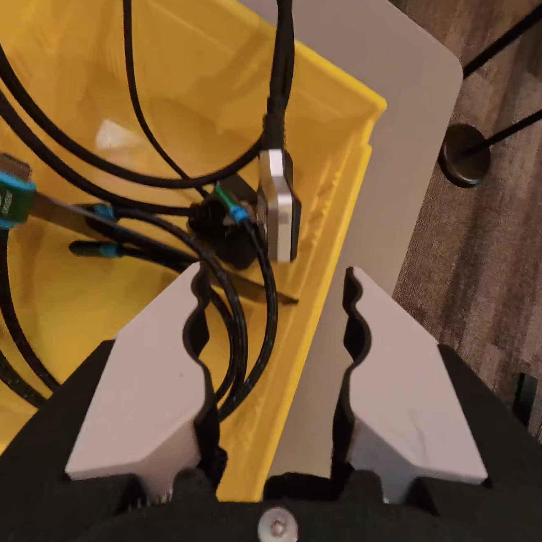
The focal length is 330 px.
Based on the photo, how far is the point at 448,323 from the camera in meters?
1.209

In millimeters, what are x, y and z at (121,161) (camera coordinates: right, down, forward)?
(-117, -83, 272)

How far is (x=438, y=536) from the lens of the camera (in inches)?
1.77

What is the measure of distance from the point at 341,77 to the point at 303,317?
152mm

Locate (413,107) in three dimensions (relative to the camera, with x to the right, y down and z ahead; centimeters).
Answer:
(15.3, -17.1, 37.1)

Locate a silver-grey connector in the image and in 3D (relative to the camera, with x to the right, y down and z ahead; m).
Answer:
[281,206], at (0.006, -0.033, 0.182)

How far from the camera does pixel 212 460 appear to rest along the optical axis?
17.5 cm

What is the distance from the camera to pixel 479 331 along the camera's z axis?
4.092 ft

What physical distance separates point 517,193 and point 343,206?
1561 mm

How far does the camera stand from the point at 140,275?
0.262m

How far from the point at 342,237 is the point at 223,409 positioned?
12.7cm

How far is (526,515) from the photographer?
0.051 metres

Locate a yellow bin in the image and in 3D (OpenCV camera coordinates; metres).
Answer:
(335, 256), at (0.039, -0.007, 0.202)

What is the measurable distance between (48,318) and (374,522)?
0.260 metres

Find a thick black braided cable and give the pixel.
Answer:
(281,32)

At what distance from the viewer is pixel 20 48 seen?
0.198m

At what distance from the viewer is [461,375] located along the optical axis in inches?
3.09
